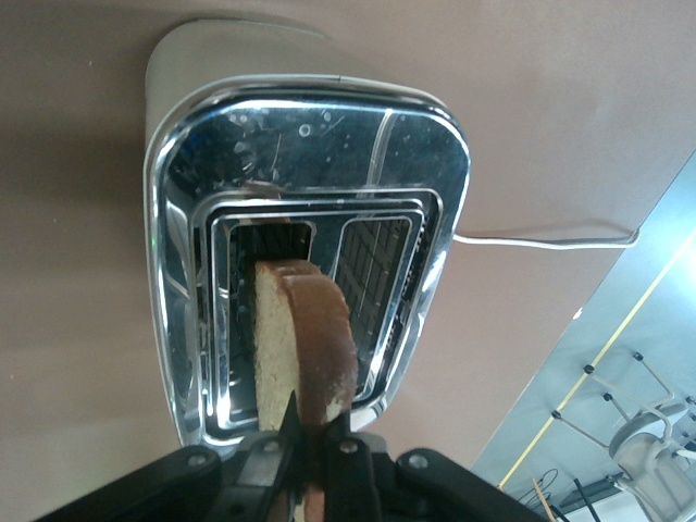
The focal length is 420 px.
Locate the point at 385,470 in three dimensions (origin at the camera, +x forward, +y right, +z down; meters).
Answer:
(0.114, 0.009, 0.056)

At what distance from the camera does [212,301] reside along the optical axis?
0.195 meters

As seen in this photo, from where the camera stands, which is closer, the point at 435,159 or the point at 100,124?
the point at 435,159

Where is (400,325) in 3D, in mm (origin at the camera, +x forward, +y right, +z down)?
(258, 31, 38)

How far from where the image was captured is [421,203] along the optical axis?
20.4 cm

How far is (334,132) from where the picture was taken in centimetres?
16.8

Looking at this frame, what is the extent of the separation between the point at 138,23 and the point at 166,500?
0.290 m

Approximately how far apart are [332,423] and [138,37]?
280mm

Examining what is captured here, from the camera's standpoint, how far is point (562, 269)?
61.5cm

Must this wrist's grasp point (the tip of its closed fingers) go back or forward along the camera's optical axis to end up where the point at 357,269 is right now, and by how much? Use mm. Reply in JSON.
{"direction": "forward", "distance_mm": 73}

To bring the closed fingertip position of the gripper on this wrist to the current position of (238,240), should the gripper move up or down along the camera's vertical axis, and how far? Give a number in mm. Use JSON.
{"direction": "up", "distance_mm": 69}

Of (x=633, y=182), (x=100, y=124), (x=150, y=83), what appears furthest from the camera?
(x=633, y=182)

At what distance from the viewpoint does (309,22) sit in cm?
30.9

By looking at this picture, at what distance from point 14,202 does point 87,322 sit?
0.409 ft

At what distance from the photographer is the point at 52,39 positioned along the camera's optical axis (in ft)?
0.856

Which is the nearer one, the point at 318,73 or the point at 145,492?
the point at 145,492

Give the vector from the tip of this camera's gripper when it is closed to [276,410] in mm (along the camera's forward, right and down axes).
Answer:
(8, -19, 1)

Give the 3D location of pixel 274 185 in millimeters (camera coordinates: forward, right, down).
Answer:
(170, -31, -31)

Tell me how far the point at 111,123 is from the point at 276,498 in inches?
11.71

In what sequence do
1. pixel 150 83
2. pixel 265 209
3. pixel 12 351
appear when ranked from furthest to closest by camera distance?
1. pixel 12 351
2. pixel 150 83
3. pixel 265 209

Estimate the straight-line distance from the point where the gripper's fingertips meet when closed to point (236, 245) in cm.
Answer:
8.1

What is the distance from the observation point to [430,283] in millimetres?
242

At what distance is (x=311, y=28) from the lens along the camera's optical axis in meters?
0.312

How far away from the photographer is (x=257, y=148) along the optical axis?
16.0 centimetres

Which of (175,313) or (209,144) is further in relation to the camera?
(175,313)

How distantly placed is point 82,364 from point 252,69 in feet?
1.212

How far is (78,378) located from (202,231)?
1.128 feet
